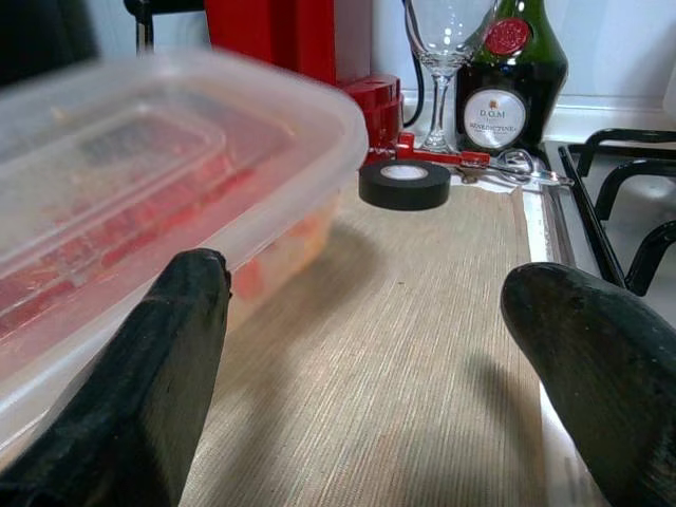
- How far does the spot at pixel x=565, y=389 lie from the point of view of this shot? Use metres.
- 0.081 metres
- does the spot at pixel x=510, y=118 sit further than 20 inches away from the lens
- no
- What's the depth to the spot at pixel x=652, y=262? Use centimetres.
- 18.6 centimetres
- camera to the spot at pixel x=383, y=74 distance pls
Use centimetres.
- 48.9 centimetres
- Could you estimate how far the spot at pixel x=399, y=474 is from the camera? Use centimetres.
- 12.2 centimetres
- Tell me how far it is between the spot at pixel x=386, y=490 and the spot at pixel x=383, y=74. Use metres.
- 0.458 metres
